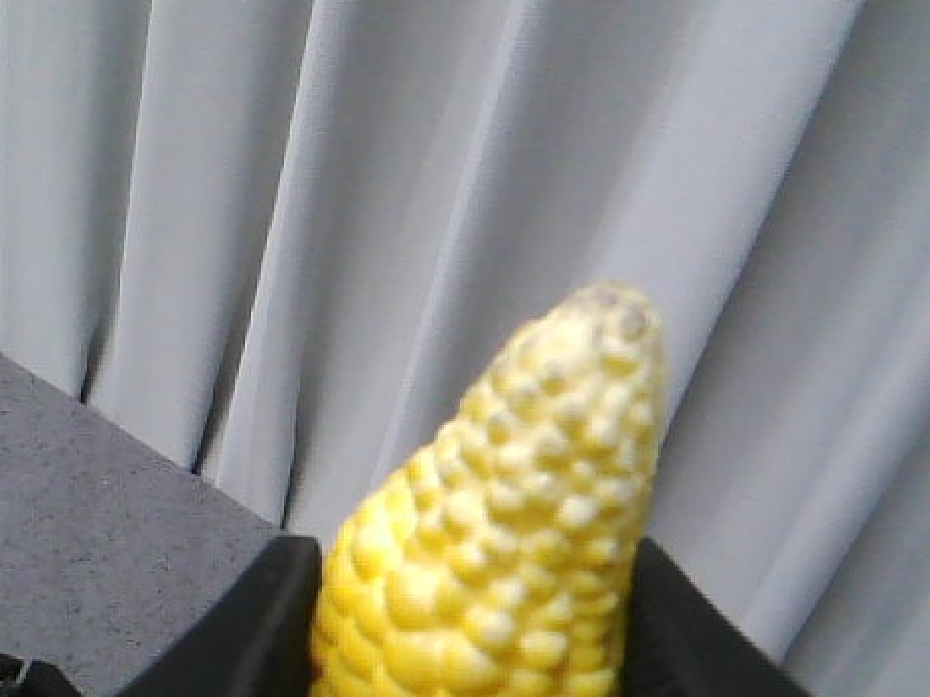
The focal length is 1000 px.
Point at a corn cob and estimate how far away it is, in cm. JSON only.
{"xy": [469, 647], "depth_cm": 9.3}
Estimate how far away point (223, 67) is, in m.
0.687
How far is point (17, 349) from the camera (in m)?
0.900
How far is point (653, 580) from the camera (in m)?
0.103
